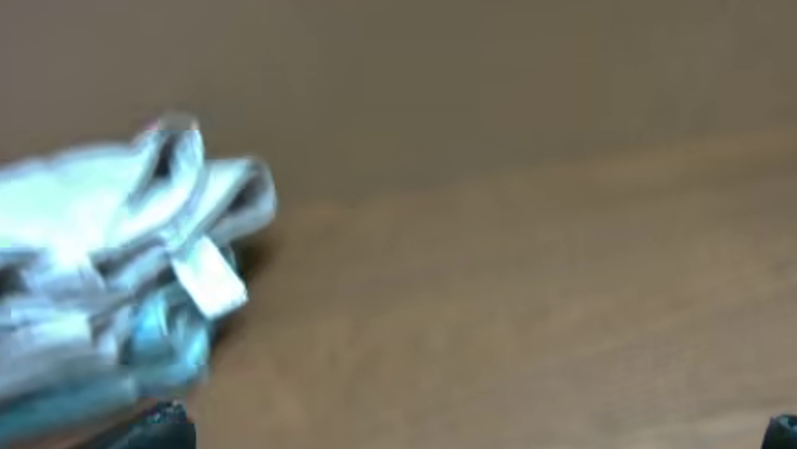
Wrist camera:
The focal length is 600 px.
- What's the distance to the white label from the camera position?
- 41.1 cm
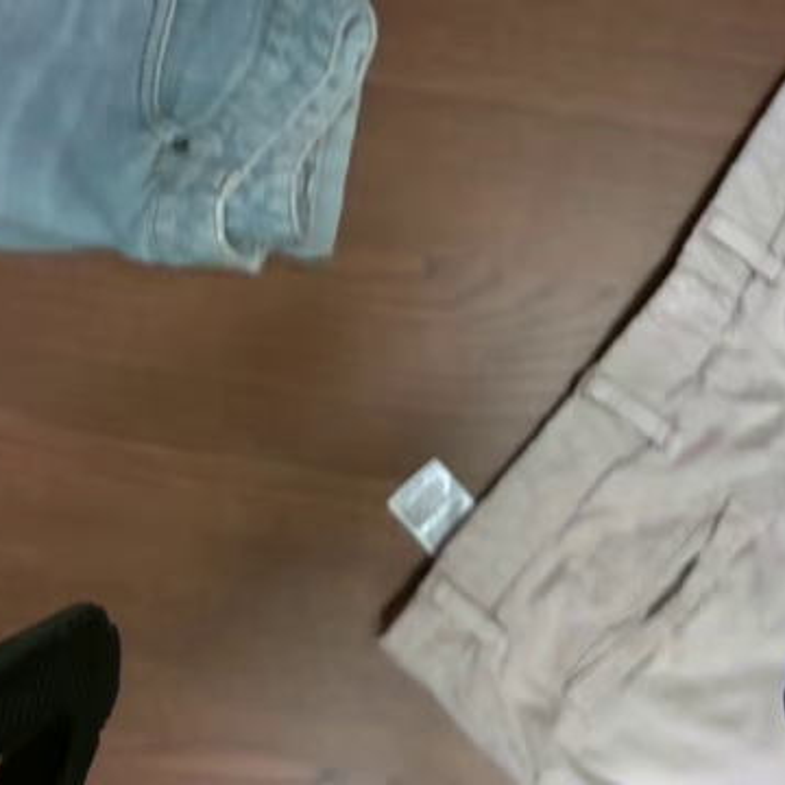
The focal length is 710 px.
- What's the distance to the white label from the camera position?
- 38.4 cm
